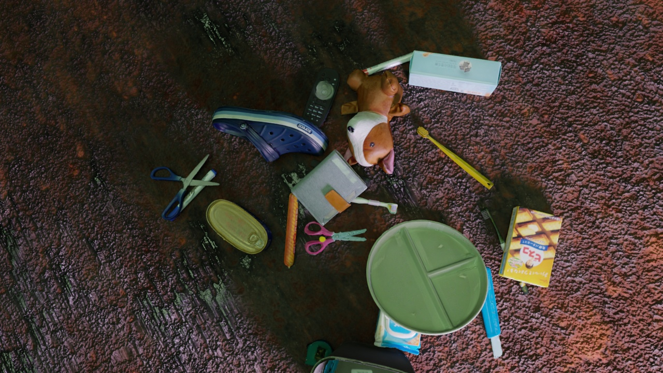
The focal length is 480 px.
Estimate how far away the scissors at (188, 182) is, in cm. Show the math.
Edges: (150, 174), (209, 157)
Real size parallel to the image plane ≈ 13.3 cm
Size in the image = √((209 − 150)² + (174 − 157)²) = 61 px
Distance = focal length × real size / size in the image = 480 × 13.3 / 61 = 104.7 cm
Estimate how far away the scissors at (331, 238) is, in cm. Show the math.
Edges: (304, 231), (366, 231)
Real size parallel to the image plane ≈ 13.0 cm
Size in the image = 366 − 304 = 62 px
Distance = focal length × real size / size in the image = 480 × 13.0 / 62 = 100.6 cm
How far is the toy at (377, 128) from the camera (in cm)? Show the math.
Edges: (387, 70), (387, 173)
Real size parallel to the image plane ≈ 20.5 cm
Size in the image = 173 − 70 = 103 px
Distance = focal length × real size / size in the image = 480 × 20.5 / 103 = 95.5 cm
